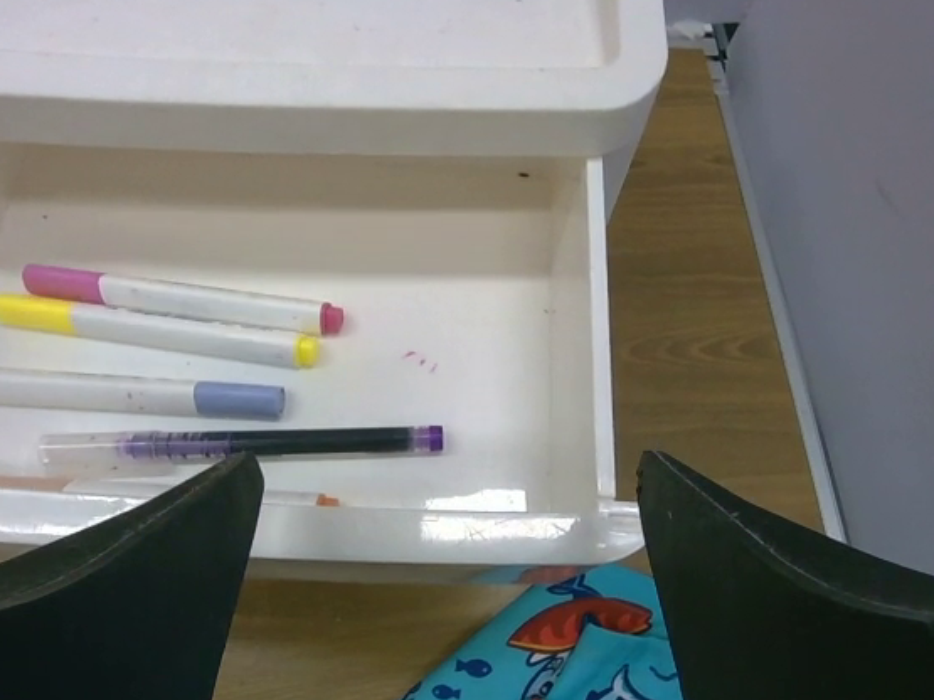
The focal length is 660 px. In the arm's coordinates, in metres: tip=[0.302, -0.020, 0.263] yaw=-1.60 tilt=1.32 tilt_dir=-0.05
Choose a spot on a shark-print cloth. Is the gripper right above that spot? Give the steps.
Shark-print cloth: pixel (562, 690)
Where the gripper would land: (444, 502)
Offset right in the image ≈ 0.065 m
Offset up in the image ≈ -0.043 m
Image right, in the arm's axes = (cos(yaw), sin(yaw)) = (cos(-1.60), sin(-1.60)) = (-0.029, -1.000)
Image up, in the arm's axes = (-sin(yaw), cos(yaw)) = (1.000, -0.029)
Move = offset right · image right + offset up · image up = 0.065 · (-0.029, -1.000) + (-0.043) · (1.000, -0.029) = (-0.045, -0.064) m
Goal = tip + move = (0.302, -0.020) + (-0.045, -0.064) = (0.257, -0.084) m
Distance to move = √((-0.045)² + (-0.064)²) = 0.078 m
Lined up (within 0.02 m)? 0.078 ≥ 0.02, so no
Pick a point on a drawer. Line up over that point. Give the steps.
Drawer: pixel (461, 261)
Where the gripper would land: (444, 502)
Offset right in the image ≈ 0.007 m
Offset up in the image ≈ 0.117 m
Image right, in the arm's axes = (cos(yaw), sin(yaw)) = (cos(-1.60), sin(-1.60)) = (-0.029, -1.000)
Image up, in the arm's axes = (-sin(yaw), cos(yaw)) = (1.000, -0.029)
Move = offset right · image right + offset up · image up = 0.007 · (-0.029, -1.000) + 0.117 · (1.000, -0.029) = (0.117, -0.010) m
Goal = tip + move = (0.302, -0.020) + (0.117, -0.010) = (0.419, -0.030) m
Distance to move = √(0.117² + (-0.010)²) = 0.117 m
Lined up before the move (within 0.02 m)? 0.117 ≥ 0.02, so no
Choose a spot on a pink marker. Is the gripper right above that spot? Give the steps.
Pink marker: pixel (170, 298)
Where the gripper would land: (444, 502)
Offset right in the image ≈ -0.105 m
Offset up in the image ≈ 0.092 m
Image right, in the arm's axes = (cos(yaw), sin(yaw)) = (cos(-1.60), sin(-1.60)) = (-0.029, -1.000)
Image up, in the arm's axes = (-sin(yaw), cos(yaw)) = (1.000, -0.029)
Move = offset right · image right + offset up · image up = -0.105 · (-0.029, -1.000) + 0.092 · (1.000, -0.029) = (0.095, 0.102) m
Goal = tip + move = (0.302, -0.020) + (0.095, 0.102) = (0.397, 0.082) m
Distance to move = √(0.095² + 0.102²) = 0.139 m
Lined up (within 0.02 m)? 0.139 ≥ 0.02, so no
